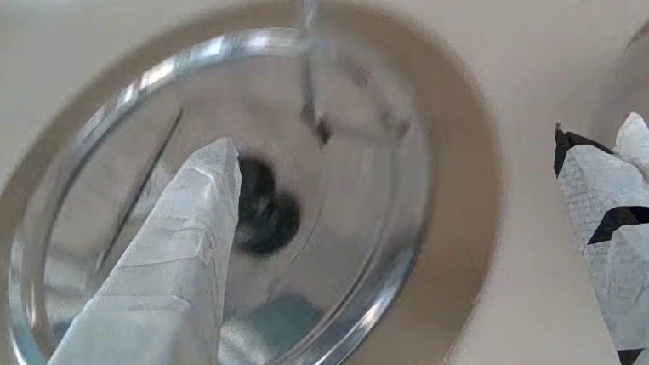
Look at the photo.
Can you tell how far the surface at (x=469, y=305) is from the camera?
About 22.8 cm.
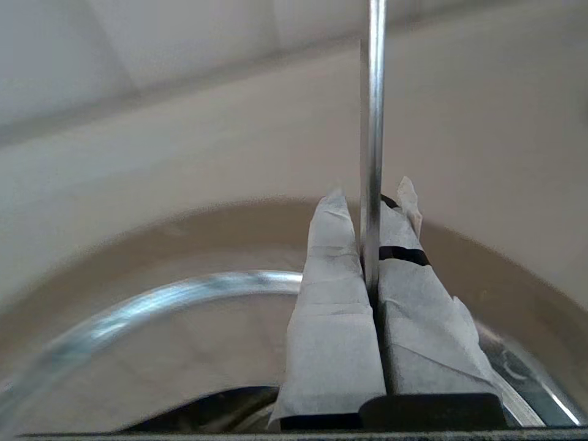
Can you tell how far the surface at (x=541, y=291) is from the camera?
About 15.0 cm.
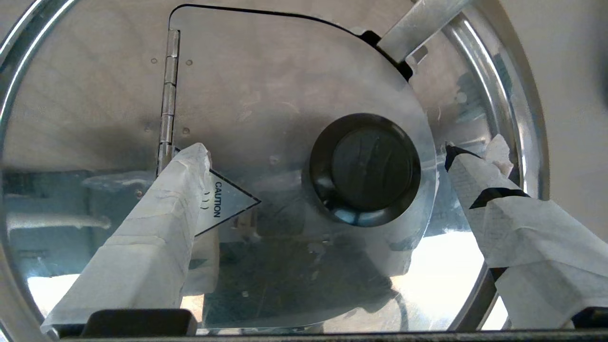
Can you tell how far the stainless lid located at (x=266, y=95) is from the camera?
About 13.6 cm.
